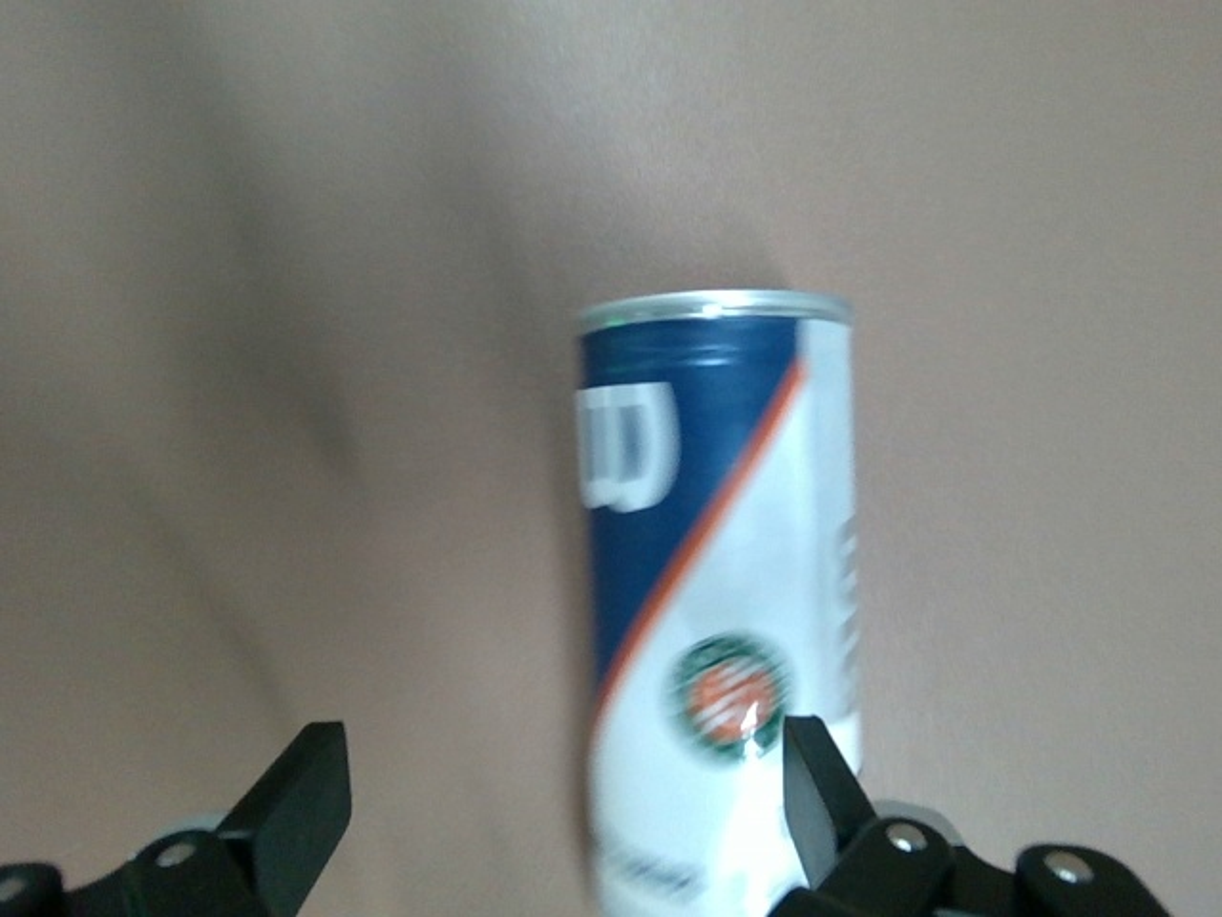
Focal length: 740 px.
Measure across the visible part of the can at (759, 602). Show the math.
Real span ~ 7.5 cm
Edge pixels: (593, 607), (854, 600)
Span in pixels = sqrt((854 - 593)**2 + (607 - 600)**2) = 261 px
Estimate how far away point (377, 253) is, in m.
0.255
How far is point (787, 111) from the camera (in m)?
0.245
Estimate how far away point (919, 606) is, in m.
0.249
